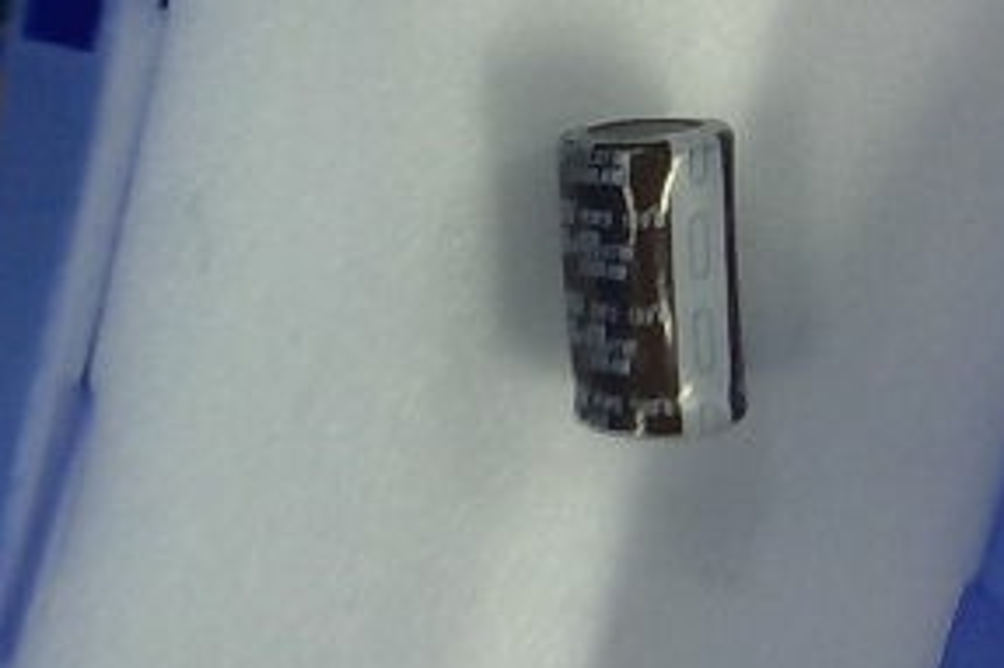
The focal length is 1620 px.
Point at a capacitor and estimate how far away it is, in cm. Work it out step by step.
Position in the image: (645, 187)
Opposite edges: (644, 119), (659, 433)
Span in pixels = √((659 − 644)² + (433 − 119)²) = 314 px
Real span ≈ 5.6 cm
Depth = focal length × real span ÷ span in pixels = 1620 × 5.6 ÷ 314 = 28.9 cm
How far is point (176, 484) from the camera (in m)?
0.312
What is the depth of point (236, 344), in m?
0.308
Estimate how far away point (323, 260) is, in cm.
30.6
